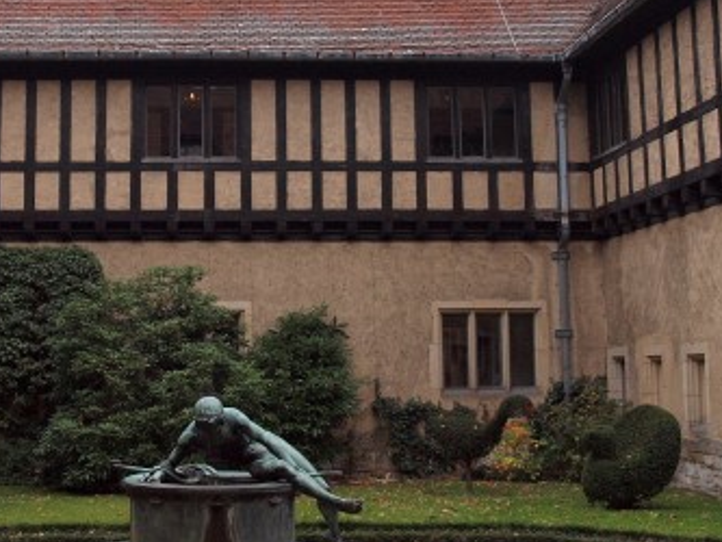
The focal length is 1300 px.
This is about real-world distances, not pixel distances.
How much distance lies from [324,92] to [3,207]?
554 cm

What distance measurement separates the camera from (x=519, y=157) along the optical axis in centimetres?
2192

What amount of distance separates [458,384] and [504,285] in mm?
1805

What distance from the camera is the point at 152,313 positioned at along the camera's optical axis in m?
18.9

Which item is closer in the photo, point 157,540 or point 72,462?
point 157,540

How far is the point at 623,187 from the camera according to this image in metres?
20.8

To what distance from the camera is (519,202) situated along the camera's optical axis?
21.8m

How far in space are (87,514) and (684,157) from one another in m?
9.39

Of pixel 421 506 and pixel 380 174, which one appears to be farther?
pixel 380 174

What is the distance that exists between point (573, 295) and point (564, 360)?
3.59ft

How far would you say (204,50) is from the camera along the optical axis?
20.5 m

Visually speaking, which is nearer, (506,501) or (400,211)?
(506,501)

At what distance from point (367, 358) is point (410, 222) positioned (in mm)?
2326

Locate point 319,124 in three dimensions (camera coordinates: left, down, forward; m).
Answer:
(0.68, -2.39, 21.12)

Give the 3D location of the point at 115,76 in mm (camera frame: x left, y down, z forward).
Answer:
(3988, -3164, 20770)

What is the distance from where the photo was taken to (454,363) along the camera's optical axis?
21.8 metres

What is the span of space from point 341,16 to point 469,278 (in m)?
4.93

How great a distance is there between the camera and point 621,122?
824 inches

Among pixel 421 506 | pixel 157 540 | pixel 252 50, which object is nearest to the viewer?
pixel 157 540

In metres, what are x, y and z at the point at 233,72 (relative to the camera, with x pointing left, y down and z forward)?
(2.09, -3.24, 21.01)

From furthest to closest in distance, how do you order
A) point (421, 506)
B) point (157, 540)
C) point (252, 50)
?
point (252, 50)
point (421, 506)
point (157, 540)

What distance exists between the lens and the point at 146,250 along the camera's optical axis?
20.9 metres

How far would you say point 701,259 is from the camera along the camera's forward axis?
18.3 metres
